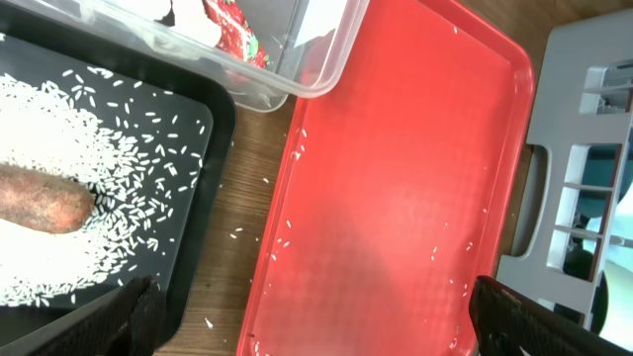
Robot, how far forward along the gripper's pointing direction is the tray near (x=403, y=147) from your fingertips?
A: 0.241m
B: 0.122m
A
Which way must you shift to be aligned with the tray near (x=403, y=147): left or right?
A: right
B: left
A
